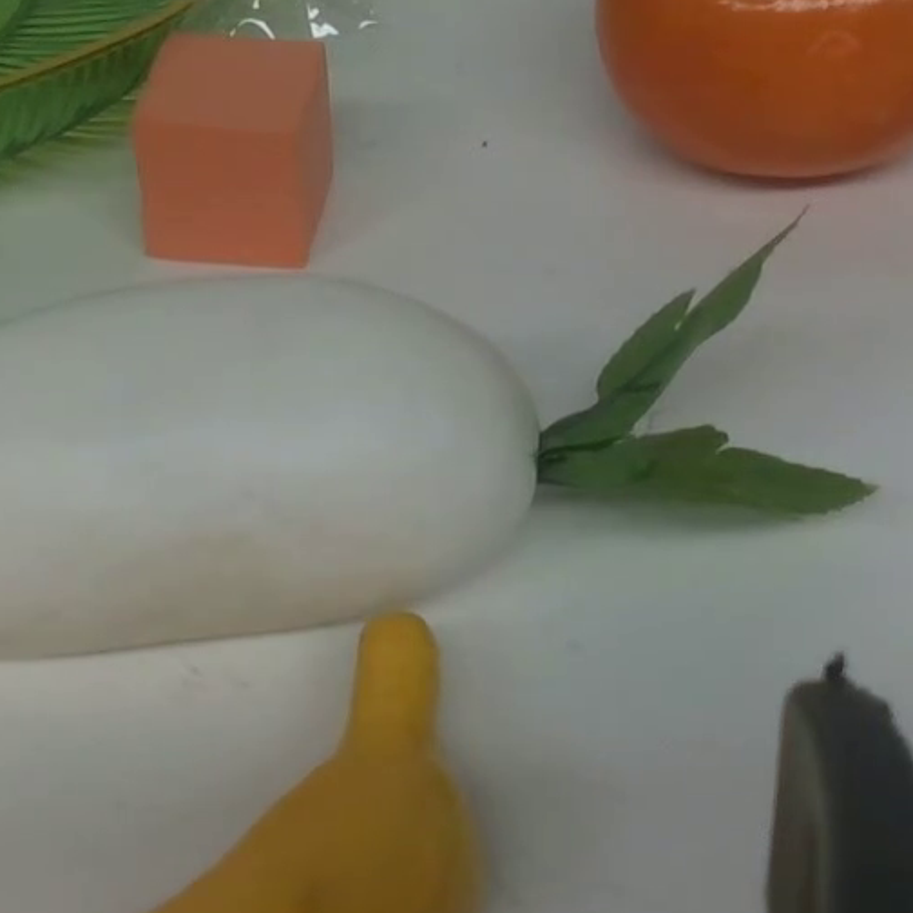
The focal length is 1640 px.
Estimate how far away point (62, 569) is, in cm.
26.1
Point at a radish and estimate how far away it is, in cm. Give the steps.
Position in the image: (230, 453)
Edges: (284, 276), (324, 623)
Span in the image = sqrt((324 - 284)^2 + (623 - 276)^2) = 349 px
True span ≈ 6.0 cm
Distance from the camera = focal length * true span / span in the image = 1640 * 6.0 / 349 = 28.2 cm
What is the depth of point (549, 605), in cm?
28.6
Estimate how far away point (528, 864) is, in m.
0.250
